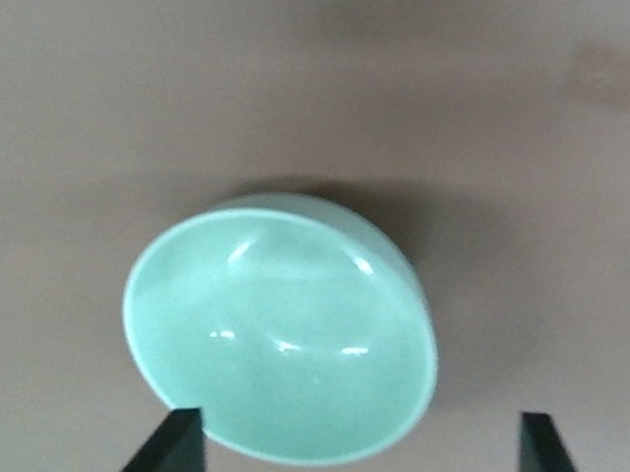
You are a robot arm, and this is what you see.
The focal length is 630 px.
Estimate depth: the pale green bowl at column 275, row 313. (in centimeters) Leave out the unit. 28.7
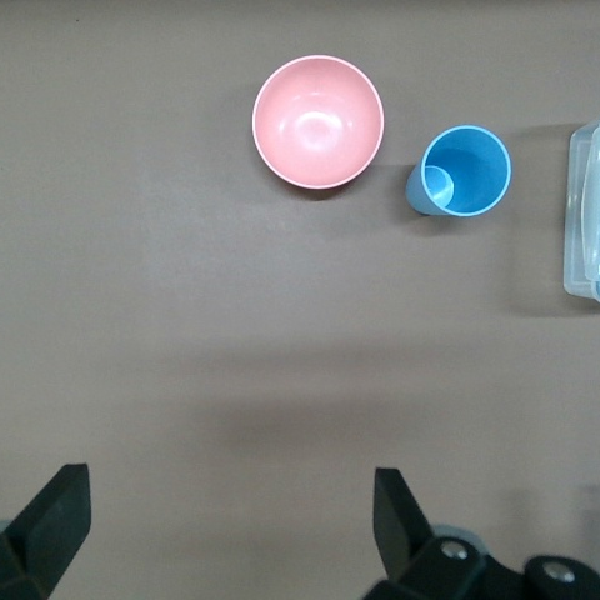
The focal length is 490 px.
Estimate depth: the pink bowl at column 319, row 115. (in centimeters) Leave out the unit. 53.3
